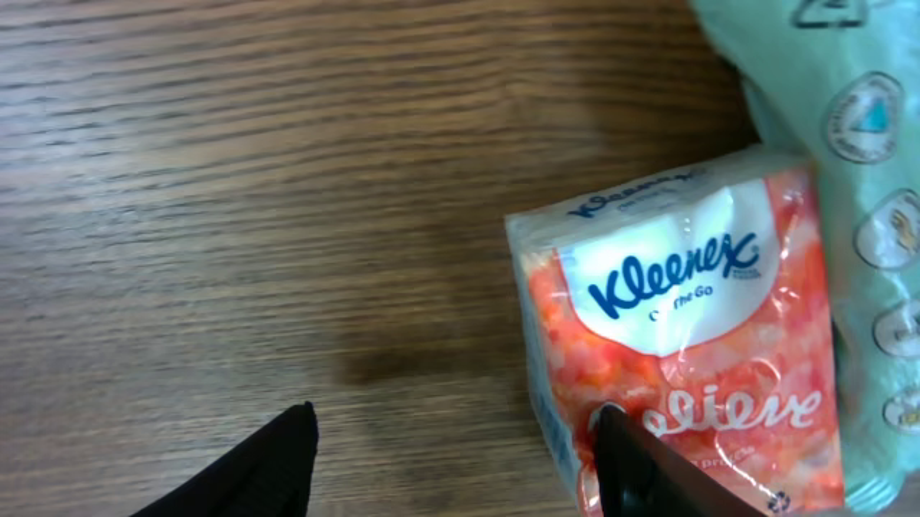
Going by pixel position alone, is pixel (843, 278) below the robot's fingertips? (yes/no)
No.
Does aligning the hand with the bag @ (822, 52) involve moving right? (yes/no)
yes
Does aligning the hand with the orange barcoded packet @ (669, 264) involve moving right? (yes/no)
yes
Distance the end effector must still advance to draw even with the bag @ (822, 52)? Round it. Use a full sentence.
The along-axis distance from the fingertips to the bag @ (822, 52) works out to 1 cm.
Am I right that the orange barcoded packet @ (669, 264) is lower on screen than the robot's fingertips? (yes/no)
No.
